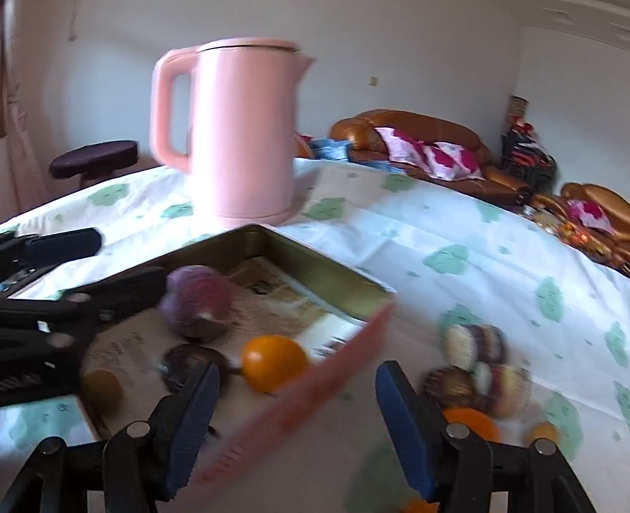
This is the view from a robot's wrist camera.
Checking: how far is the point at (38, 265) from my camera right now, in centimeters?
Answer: 13.3
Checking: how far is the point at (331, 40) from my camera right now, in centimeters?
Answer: 227.7
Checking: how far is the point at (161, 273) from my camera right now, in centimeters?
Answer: 13.6
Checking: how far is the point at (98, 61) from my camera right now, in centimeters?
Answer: 154.5
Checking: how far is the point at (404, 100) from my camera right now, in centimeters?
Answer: 285.0
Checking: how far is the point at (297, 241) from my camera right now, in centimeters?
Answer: 26.8
